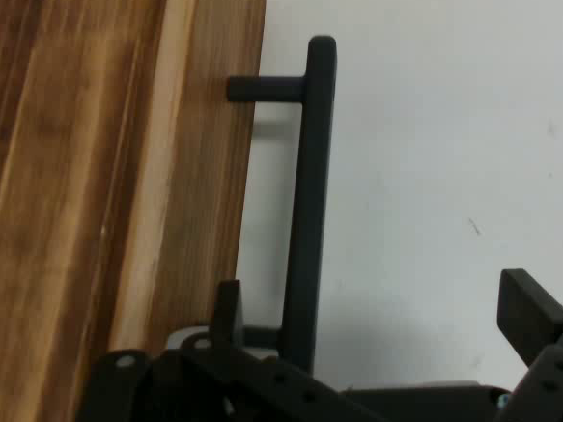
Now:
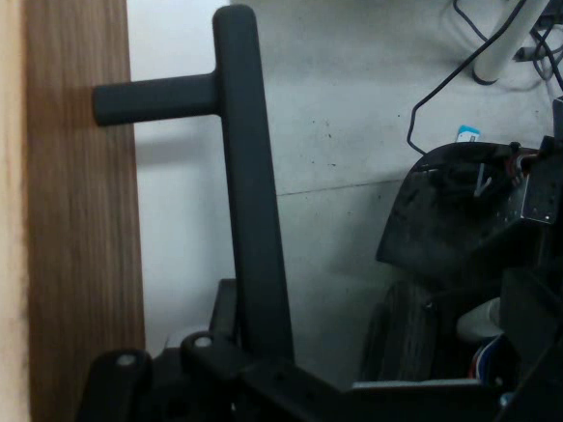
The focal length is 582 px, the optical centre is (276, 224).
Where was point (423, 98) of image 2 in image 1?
out of view
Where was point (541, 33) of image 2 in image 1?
out of view
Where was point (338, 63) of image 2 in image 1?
out of view
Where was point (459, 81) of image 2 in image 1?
out of view
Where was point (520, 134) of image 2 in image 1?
out of view
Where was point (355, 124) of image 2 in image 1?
out of view
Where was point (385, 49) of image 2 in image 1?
out of view
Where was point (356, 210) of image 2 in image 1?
out of view
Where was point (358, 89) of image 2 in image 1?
out of view
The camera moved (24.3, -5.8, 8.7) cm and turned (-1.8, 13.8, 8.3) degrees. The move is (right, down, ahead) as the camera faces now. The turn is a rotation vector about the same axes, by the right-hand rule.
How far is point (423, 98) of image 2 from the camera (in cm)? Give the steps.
In image 1: out of view, so can't triangulate
Depth by eye ≈ 91.7 cm
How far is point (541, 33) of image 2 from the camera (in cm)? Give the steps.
In image 1: out of view, so can't triangulate
Depth by eye ≈ 95.4 cm
